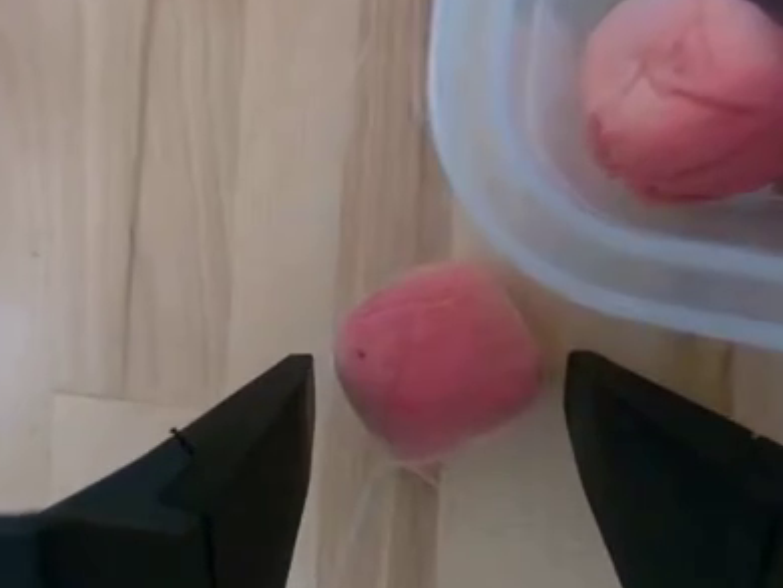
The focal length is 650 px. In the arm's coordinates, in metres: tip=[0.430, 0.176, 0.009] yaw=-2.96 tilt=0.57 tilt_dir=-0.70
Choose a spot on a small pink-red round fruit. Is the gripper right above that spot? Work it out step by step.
Small pink-red round fruit: pixel (438, 360)
Spot straight below the gripper: (438, 378)
Error right in the image ≈ 0.002 m
Error up in the image ≈ 0.004 m
Image right, in the arm's axes = (cos(yaw), sin(yaw)) = (cos(-2.96), sin(-2.96)) = (-0.984, -0.181)
Image up, in the arm's axes = (-sin(yaw), cos(yaw)) = (0.181, -0.984)
Move = error right × image right + error up × image up = 0.002 × (-0.984, -0.181) + 0.004 × (0.181, -0.984) = (-0.001, -0.004) m
Target = tip + move = (0.430, 0.176) + (-0.001, -0.004) = (0.429, 0.172) m
Length of the move = √((-0.001)² + (-0.004)²) = 0.004 m
Lined up (within 0.02 m)? 0.004 < 0.02, so yes
